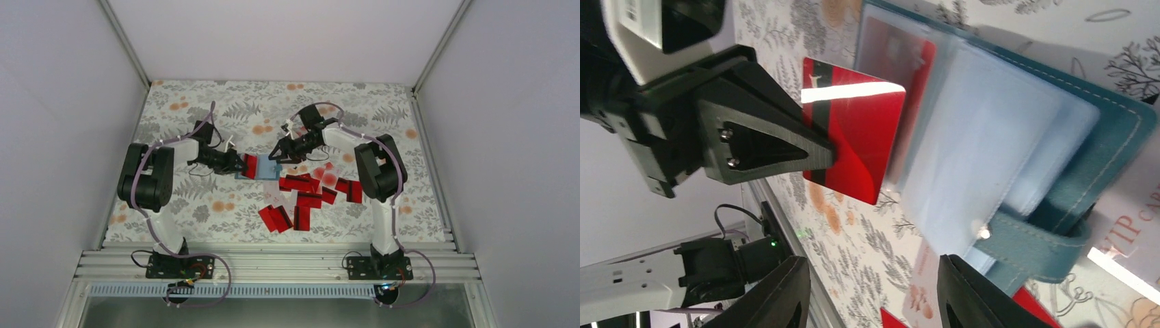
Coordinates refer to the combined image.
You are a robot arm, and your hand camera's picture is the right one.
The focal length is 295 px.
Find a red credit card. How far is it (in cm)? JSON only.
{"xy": [857, 129], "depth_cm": 15.7}
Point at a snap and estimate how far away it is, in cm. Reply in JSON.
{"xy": [1025, 236], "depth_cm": 10.9}
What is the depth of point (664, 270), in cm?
37.3
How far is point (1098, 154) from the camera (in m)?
0.09
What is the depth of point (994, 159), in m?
0.11
